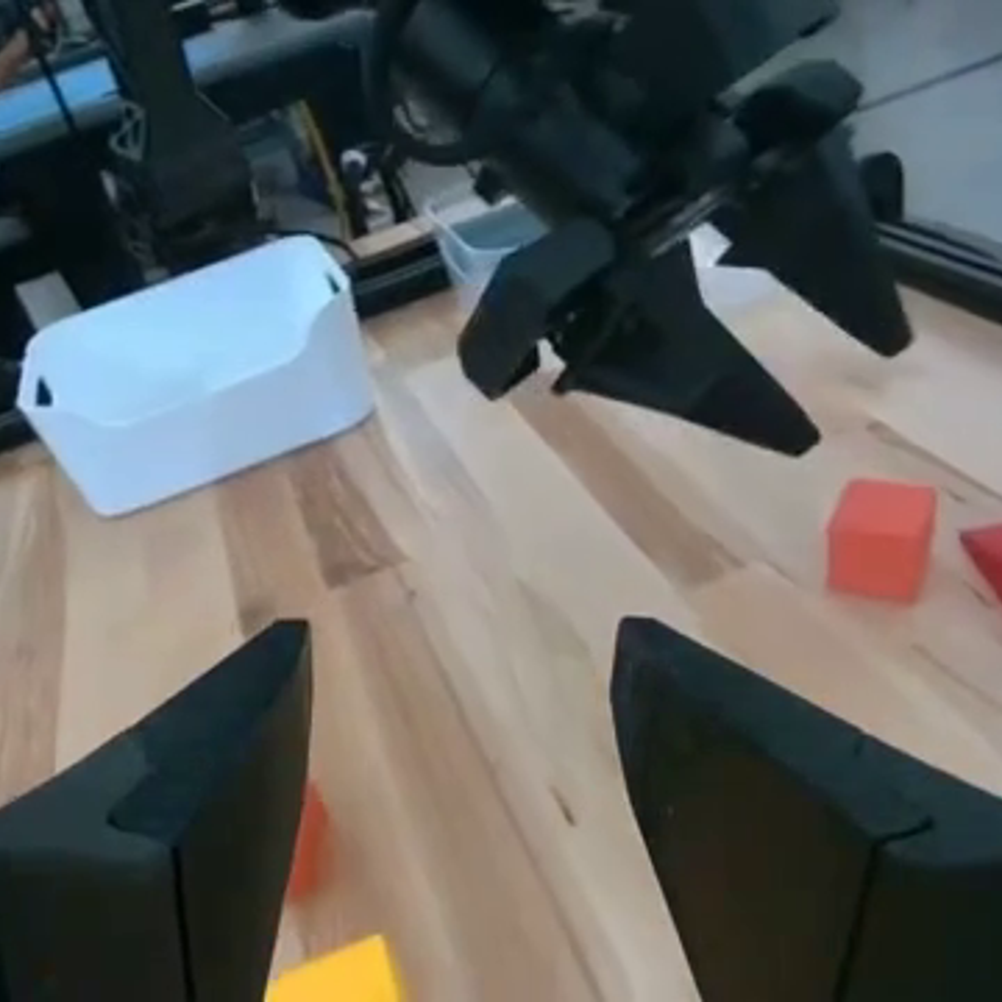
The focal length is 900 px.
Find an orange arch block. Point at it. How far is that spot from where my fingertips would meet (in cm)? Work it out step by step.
Where the fingertips would meet: pixel (464, 663), depth ≈ 10.9 cm
Orange arch block: pixel (883, 519), depth ≈ 32.1 cm
Ahead = object depth - fingertip depth = 32.1 - 10.9 = 21.2 cm
Right of the fingertips ≈ 17.1 cm
Down from the fingertips ≈ -1.5 cm
Distance = √(ahead² + right² + down²) = √(21.2² + 17.1² + (-1.5)²) = 27.3 cm
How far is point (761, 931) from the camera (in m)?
0.07
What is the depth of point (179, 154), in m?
0.57
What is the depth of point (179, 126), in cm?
56.4
